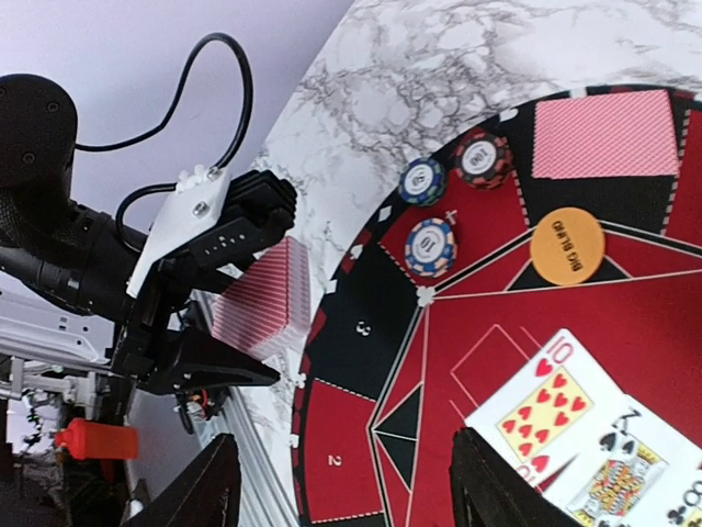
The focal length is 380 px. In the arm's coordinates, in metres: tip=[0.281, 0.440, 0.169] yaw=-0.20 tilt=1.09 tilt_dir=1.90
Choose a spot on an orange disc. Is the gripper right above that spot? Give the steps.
Orange disc: at (566, 247)
Spot straight below the gripper: (526, 420)
Offset right in the picture ≈ 0.044 m
Offset up in the picture ≈ 0.098 m
Picture right, in the arm's axes = (cos(yaw), sin(yaw)) = (cos(-0.20), sin(-0.20)) = (0.980, -0.199)
Picture up, in the arm's axes = (-sin(yaw), cos(yaw)) = (0.199, 0.980)
Move = offset right × picture right + offset up × picture up = 0.044 × (0.980, -0.199) + 0.098 × (0.199, 0.980) = (0.063, 0.087) m
Target = tip + move = (0.281, 0.440) + (0.063, 0.087) = (0.344, 0.527) m
Length of the move = √(0.063² + 0.087²) = 0.107 m
Lined up (within 0.02 m)? 0.107 ≥ 0.02, so no
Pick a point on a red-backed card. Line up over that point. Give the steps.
Red-backed card: at (615, 134)
Spot straight below the gripper: (526, 420)
Offset right in the picture ≈ 0.101 m
Offset up in the picture ≈ 0.160 m
Picture right, in the arm's axes = (cos(yaw), sin(yaw)) = (cos(-0.20), sin(-0.20)) = (0.980, -0.199)
Picture up, in the arm's axes = (-sin(yaw), cos(yaw)) = (0.199, 0.980)
Move = offset right × picture right + offset up × picture up = 0.101 × (0.980, -0.199) + 0.160 × (0.199, 0.980) = (0.131, 0.137) m
Target = tip + move = (0.281, 0.440) + (0.131, 0.137) = (0.412, 0.577) m
Length of the move = √(0.131² + 0.137²) = 0.190 m
Lined up before moving (within 0.02 m)? 0.190 ≥ 0.02, so no
